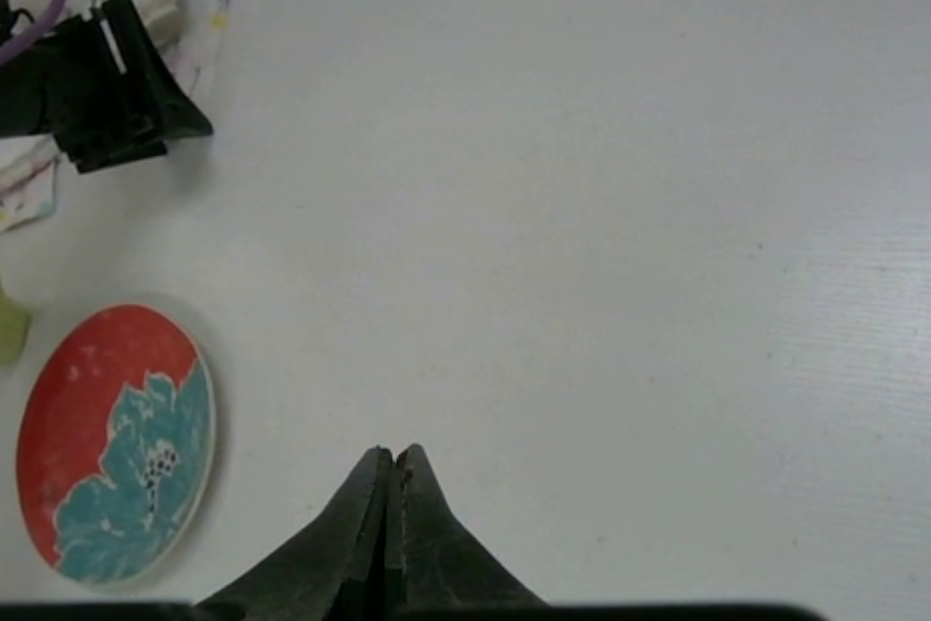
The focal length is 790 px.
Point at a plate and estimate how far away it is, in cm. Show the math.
Position in the image: (115, 447)
Endpoints: (82, 581), (150, 309)
Apparent size = sqrt((150 - 82)^2 + (581 - 309)^2) = 280 px
True size ≈ 20.9 cm
Distance from the camera = focal length * true size / apparent size = 790 * 20.9 / 280 = 59.0 cm
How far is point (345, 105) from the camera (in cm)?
56.8
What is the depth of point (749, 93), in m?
0.430
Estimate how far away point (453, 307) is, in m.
0.493
